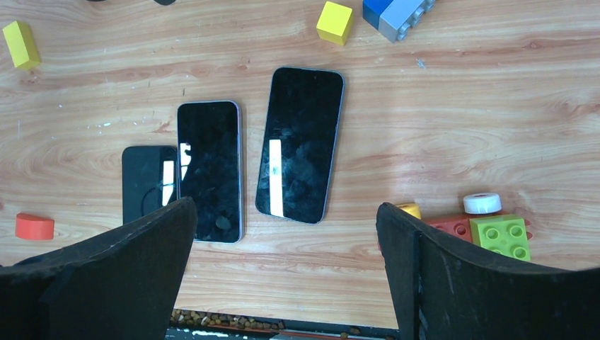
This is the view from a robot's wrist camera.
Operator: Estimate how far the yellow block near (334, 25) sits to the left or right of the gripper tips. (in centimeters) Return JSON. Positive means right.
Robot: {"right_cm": 3.8}
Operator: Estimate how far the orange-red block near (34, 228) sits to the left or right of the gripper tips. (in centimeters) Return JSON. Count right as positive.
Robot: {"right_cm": -31.5}
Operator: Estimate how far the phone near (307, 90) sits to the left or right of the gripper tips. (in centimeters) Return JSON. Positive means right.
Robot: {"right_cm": 1.5}
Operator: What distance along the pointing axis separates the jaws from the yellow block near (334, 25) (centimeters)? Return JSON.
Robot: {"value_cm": 18.4}
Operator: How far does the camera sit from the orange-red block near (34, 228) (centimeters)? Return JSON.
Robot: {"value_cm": 36.6}
